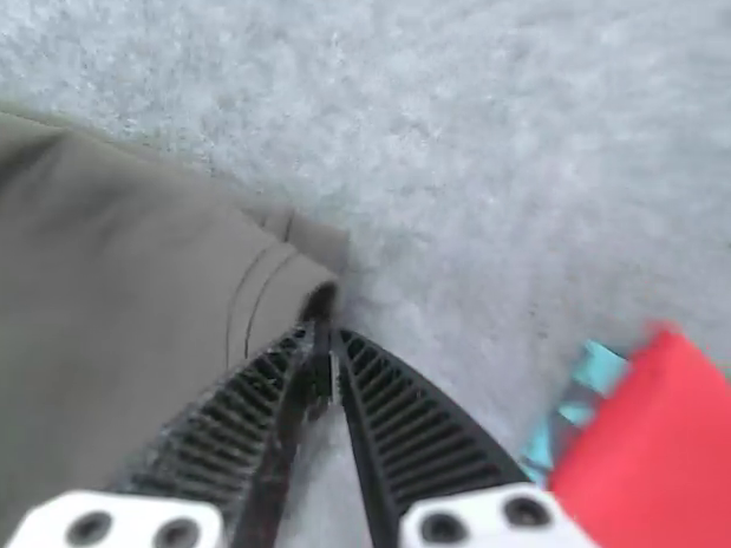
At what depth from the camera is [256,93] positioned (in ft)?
0.575

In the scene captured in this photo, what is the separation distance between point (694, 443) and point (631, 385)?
0.024 meters

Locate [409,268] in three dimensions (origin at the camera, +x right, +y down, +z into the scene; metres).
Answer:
(0.015, -0.002, 0.186)

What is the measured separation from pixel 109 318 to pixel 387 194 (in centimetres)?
9.9

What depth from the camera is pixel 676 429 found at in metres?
0.163

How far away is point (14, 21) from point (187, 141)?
0.064 m

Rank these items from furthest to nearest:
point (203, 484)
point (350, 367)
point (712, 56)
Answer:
point (712, 56), point (350, 367), point (203, 484)

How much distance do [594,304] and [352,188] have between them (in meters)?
0.096

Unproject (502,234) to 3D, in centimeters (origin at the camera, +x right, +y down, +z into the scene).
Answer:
(4.8, -1.4, 18.7)

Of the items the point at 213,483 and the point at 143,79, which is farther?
the point at 143,79

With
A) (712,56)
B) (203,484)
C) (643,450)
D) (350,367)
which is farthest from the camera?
(712,56)

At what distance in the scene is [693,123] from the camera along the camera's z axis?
0.189 m

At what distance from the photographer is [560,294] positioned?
192mm

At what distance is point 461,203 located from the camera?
0.607 feet

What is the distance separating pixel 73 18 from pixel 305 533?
189 mm

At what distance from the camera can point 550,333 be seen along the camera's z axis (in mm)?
193

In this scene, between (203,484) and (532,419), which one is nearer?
(203,484)

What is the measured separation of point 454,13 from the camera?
0.584 feet

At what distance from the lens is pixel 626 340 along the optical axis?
196 mm

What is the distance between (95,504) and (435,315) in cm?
13.0

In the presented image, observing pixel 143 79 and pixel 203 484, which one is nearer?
pixel 203 484

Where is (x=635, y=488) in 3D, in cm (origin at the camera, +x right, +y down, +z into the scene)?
(8.2, 6.5, 16.4)

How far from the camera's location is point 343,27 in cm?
17.5
